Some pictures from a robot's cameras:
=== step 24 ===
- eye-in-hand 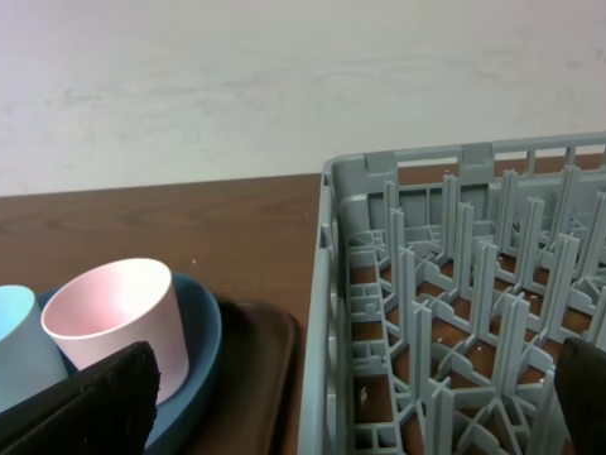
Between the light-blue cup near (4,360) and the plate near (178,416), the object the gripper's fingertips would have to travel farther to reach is the light-blue cup.
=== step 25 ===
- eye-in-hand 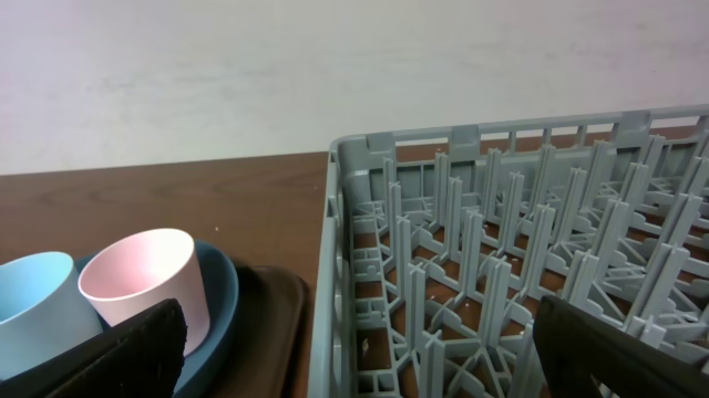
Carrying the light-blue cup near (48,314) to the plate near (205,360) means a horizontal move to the right in the frame.
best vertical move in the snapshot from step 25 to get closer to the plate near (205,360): down
